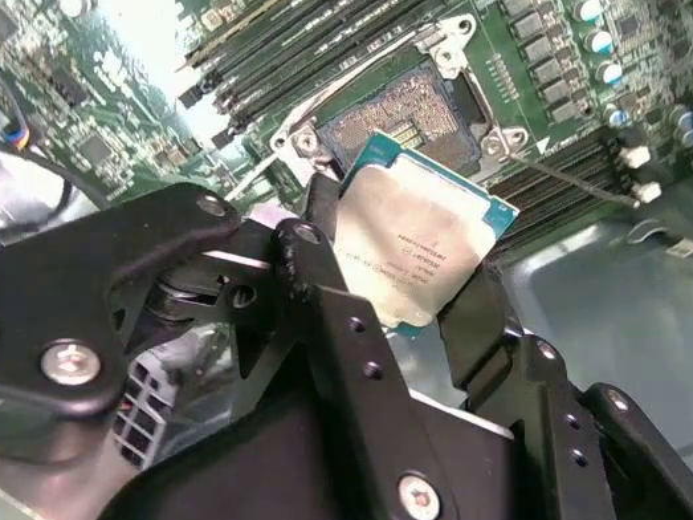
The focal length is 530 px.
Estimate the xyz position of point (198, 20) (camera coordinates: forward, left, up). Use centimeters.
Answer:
(21.8, 6.1, 9.8)

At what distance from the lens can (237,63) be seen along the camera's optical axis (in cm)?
22.4

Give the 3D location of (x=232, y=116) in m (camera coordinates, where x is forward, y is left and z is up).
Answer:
(0.238, 0.051, 0.064)

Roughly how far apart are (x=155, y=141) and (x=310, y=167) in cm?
7.3

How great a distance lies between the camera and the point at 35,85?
23.3cm

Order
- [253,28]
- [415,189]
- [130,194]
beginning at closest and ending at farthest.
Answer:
[415,189]
[253,28]
[130,194]

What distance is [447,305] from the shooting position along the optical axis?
15.3 cm

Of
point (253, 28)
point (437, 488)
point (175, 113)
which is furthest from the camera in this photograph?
point (175, 113)

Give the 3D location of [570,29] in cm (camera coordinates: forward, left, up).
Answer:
(21.7, -9.4, 9.6)

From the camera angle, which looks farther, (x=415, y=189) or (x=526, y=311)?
(x=526, y=311)

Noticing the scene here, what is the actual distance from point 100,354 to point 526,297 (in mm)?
230

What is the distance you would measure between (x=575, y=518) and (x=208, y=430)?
28.9cm

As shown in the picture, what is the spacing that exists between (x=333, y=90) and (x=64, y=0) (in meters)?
0.113

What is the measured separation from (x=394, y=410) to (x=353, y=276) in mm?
77

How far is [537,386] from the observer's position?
100 millimetres

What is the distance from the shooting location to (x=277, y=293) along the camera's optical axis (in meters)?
0.103

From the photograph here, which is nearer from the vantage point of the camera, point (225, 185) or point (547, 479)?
point (547, 479)

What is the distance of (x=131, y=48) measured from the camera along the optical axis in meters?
0.224

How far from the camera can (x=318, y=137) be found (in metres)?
0.238

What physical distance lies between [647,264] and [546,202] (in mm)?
54

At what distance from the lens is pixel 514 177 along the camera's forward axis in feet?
0.825

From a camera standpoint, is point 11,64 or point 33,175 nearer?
point 11,64

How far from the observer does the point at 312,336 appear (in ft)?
0.274
